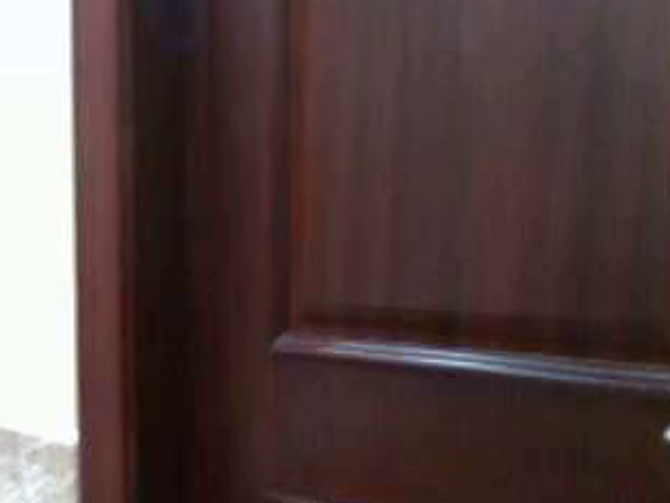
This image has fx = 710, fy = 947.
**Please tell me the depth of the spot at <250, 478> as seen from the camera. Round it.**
About 81 centimetres from the camera.

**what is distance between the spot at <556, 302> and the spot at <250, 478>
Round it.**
I'd say 37 centimetres.

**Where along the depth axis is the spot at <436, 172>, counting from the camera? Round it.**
Close to 71 centimetres.

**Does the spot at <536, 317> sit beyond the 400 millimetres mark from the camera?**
yes

